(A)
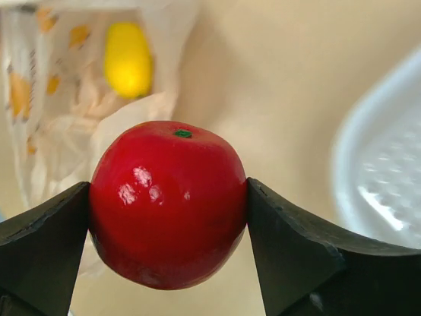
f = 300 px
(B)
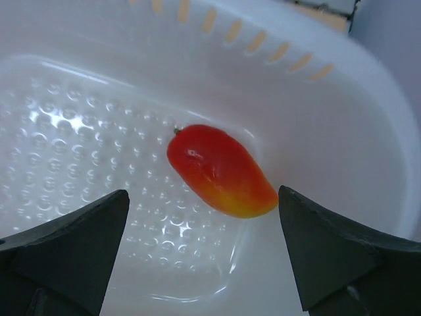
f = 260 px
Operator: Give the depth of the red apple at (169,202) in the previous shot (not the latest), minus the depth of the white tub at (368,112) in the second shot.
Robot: -2.6 cm
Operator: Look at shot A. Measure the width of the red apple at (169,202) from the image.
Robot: ~6.7 cm
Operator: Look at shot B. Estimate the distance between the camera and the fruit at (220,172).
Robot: ~22.0 cm
